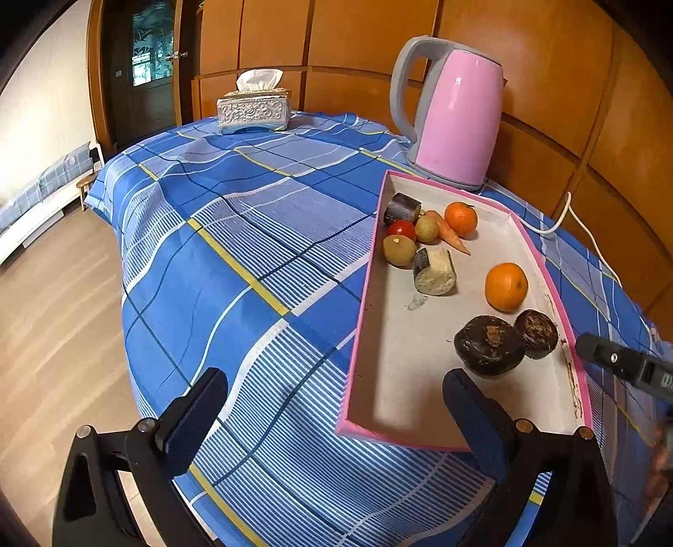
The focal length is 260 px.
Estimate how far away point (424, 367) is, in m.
0.156
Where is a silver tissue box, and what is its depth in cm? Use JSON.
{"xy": [239, 109], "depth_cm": 44.8}
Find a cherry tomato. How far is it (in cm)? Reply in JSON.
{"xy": [405, 228], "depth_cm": 21.9}
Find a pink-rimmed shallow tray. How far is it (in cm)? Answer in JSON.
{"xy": [403, 350], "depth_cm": 16.3}
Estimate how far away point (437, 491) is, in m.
0.110
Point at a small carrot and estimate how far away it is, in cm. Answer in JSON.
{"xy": [447, 234], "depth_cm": 24.3}
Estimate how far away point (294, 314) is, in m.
0.175
